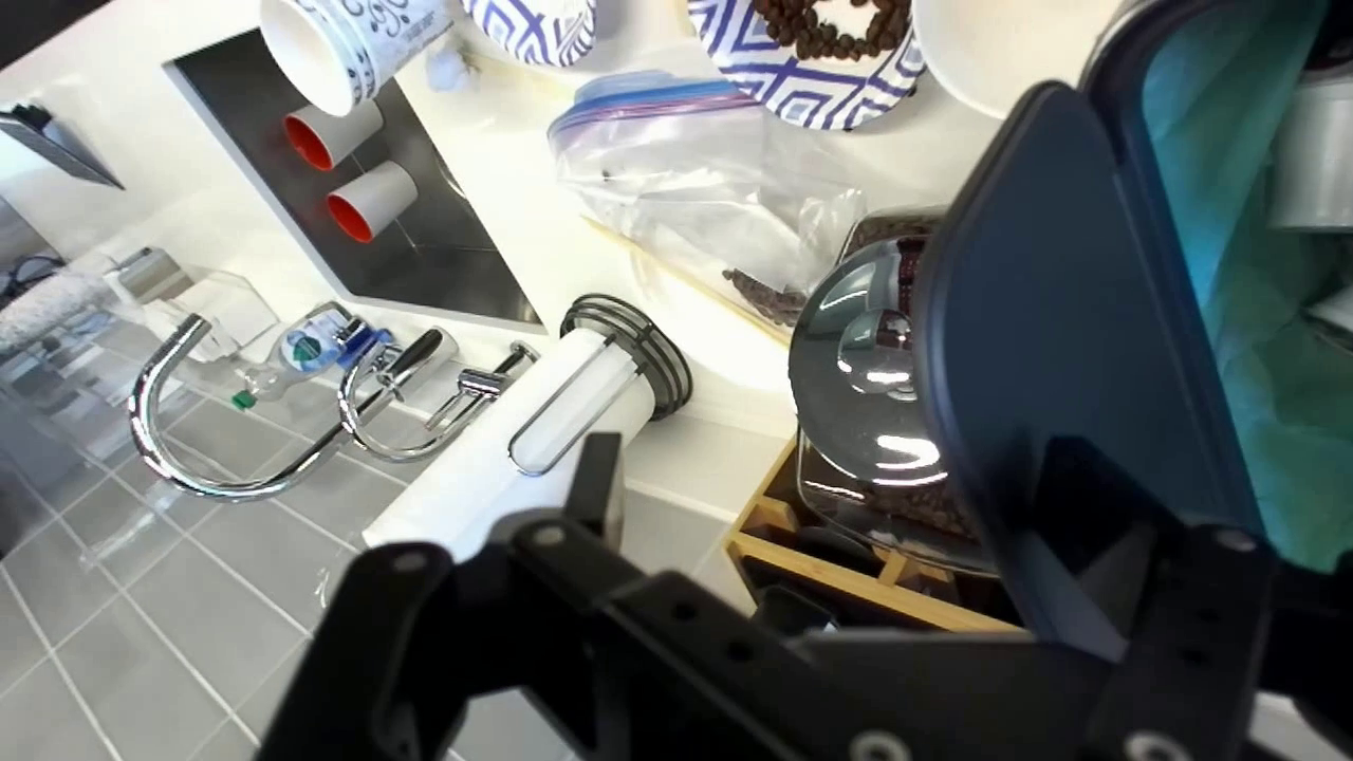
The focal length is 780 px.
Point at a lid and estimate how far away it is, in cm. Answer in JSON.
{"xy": [852, 368], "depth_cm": 39.8}
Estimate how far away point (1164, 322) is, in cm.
22.3
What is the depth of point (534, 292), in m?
0.90
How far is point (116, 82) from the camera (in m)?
1.25
